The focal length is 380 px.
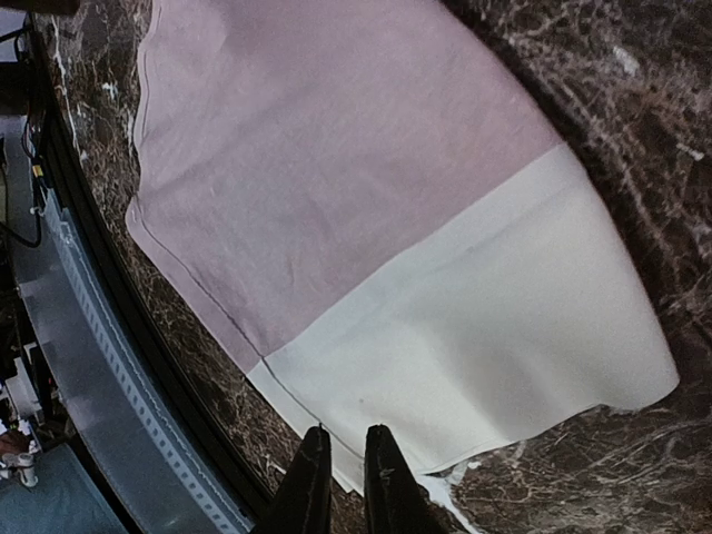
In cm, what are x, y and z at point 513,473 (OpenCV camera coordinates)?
(6.1, 7.5, 11.6)

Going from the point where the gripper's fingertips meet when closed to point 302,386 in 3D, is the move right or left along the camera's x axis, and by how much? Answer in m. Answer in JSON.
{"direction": "left", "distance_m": 0.019}

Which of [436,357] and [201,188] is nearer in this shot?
[436,357]

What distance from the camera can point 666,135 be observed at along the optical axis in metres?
0.071

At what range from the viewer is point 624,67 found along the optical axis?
0.072 meters

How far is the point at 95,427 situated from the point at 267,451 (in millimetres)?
408

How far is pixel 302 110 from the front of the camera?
0.129 m

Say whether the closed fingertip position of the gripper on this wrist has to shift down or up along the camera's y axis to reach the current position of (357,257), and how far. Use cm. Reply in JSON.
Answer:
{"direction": "up", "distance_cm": 5.5}

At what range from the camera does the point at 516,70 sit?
0.089 m

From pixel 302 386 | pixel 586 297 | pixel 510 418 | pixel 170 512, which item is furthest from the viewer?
pixel 170 512

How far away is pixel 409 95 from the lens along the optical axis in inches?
4.16

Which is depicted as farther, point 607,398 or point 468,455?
point 468,455

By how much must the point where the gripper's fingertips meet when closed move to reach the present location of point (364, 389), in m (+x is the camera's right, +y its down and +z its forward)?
(0.007, -0.005, 0.047)

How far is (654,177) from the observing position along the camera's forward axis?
0.075m

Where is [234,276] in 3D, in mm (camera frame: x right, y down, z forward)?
(-51, 4, 169)

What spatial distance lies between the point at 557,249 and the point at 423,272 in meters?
0.042

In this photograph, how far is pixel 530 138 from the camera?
0.090 m

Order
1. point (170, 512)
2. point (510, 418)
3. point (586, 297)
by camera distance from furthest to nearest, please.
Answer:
point (170, 512)
point (510, 418)
point (586, 297)

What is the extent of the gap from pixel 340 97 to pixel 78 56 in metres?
0.282

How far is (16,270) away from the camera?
0.554 m

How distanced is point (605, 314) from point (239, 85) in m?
0.156

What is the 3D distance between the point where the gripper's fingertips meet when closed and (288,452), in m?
0.102

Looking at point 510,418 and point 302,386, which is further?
point 302,386

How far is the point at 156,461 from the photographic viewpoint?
29.7 centimetres

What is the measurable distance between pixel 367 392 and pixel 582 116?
4.66 inches

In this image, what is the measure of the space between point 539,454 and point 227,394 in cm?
16.0

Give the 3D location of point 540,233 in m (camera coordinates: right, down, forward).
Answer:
(0.053, -0.009, 0.095)
